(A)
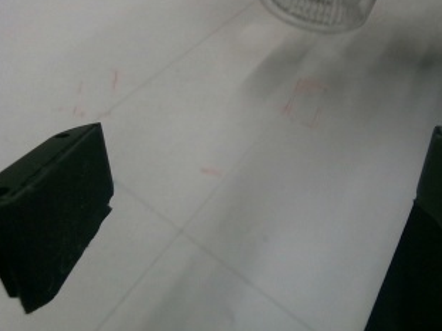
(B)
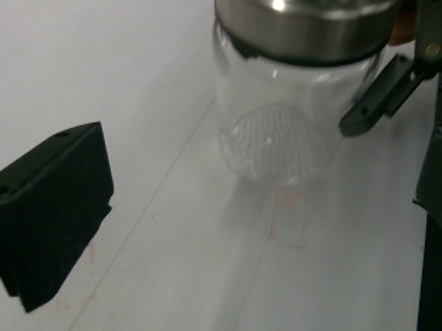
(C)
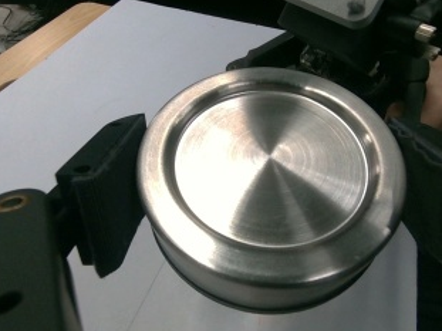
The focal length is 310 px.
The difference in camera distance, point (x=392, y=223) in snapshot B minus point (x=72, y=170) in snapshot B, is 154 millimetres.
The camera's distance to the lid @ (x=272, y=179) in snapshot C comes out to 82 millimetres.
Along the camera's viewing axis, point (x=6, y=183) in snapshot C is 319 millimetres out.
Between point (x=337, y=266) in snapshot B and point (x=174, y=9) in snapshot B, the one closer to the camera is point (x=337, y=266) in snapshot B.
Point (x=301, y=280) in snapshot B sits 206 millimetres from the camera.
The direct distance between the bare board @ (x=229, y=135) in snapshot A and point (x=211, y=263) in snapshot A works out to 86 millimetres.
